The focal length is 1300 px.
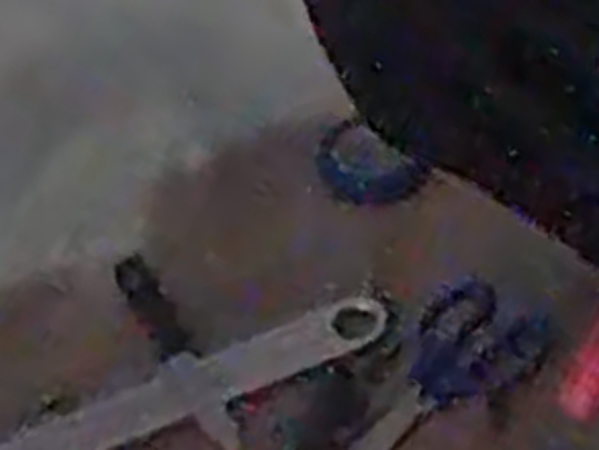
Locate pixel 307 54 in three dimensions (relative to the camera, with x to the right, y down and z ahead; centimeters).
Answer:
(0.6, -11.9, 91.4)

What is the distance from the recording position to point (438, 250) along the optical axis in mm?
748

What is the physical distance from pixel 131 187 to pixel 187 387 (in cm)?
17.5

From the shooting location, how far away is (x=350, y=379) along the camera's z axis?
71.6 centimetres

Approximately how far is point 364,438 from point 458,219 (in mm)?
144

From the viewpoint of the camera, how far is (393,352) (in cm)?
72.0

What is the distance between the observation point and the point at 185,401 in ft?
2.392

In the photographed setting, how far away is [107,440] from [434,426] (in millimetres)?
175

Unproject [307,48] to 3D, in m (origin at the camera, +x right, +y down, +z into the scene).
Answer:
(0.006, -0.123, 0.914)

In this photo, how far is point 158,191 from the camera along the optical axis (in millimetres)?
866

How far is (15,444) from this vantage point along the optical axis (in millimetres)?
740

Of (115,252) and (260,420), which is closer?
(260,420)

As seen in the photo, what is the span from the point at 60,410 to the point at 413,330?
19.7 centimetres

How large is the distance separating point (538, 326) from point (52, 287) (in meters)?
0.302

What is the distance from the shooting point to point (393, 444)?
68.7cm

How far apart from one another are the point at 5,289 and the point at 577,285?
339 mm

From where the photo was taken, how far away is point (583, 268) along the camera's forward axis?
0.699 m

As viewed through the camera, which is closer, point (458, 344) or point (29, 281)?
point (458, 344)

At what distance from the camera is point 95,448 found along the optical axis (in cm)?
72.2

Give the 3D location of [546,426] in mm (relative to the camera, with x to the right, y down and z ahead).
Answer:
(127, 104, 664)
